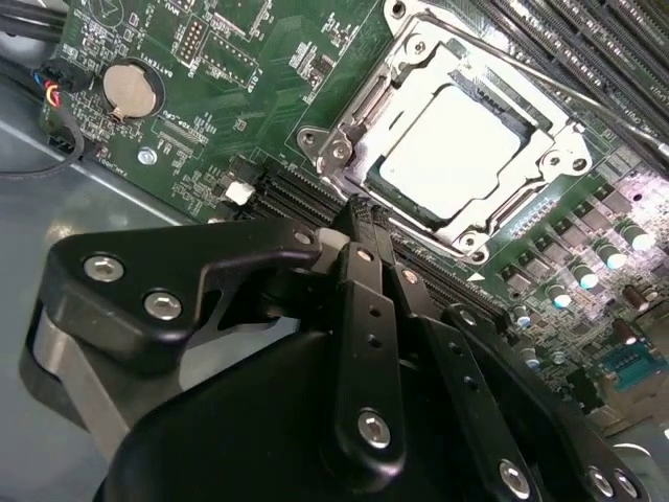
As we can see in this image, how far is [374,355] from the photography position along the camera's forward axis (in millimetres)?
79

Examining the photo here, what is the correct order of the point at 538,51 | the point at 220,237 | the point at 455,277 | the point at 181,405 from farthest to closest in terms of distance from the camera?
1. the point at 455,277
2. the point at 538,51
3. the point at 220,237
4. the point at 181,405

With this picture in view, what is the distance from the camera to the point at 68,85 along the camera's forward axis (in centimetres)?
14.8

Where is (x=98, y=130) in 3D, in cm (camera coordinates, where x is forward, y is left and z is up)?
(17.0, 9.7, 4.9)

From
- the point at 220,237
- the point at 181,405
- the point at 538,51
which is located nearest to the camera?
the point at 181,405

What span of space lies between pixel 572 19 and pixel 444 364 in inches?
4.99

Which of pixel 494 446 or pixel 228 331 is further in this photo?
pixel 228 331

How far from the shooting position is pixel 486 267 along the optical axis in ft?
0.64

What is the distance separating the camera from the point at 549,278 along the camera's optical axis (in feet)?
0.64

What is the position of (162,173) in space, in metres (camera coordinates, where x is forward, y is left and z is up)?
(0.179, 0.074, 0.033)

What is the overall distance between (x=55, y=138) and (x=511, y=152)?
0.18 meters

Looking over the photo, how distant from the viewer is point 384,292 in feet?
0.40

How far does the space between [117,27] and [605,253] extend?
8.56 inches

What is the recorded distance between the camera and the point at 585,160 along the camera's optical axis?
0.537 feet

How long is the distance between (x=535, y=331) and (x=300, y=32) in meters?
0.18

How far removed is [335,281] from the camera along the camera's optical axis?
0.11 meters

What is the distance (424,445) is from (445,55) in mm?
124

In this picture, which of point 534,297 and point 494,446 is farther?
point 534,297

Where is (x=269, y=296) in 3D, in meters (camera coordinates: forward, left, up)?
(0.108, 0.016, -0.012)

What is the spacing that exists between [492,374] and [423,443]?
0.127 feet

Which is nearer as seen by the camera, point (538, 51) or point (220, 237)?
point (220, 237)

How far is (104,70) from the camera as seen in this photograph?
157 millimetres

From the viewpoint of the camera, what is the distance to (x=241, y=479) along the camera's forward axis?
54mm
